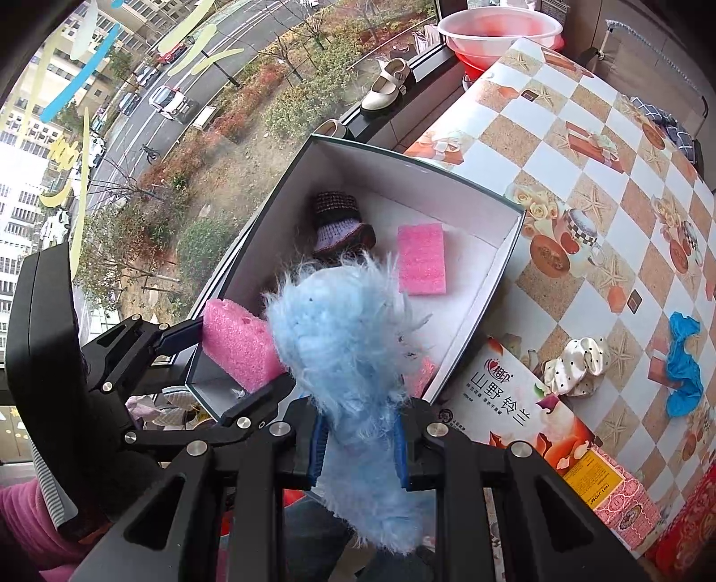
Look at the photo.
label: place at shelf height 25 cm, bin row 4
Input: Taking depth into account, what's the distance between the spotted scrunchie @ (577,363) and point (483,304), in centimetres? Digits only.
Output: 11.5
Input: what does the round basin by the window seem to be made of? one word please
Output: plastic
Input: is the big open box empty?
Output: no, there are things in it
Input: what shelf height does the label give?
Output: the label gives a shelf height of 25 cm.
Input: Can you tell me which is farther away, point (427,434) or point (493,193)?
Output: point (493,193)
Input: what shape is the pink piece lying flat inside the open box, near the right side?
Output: it's roughly rectangular.
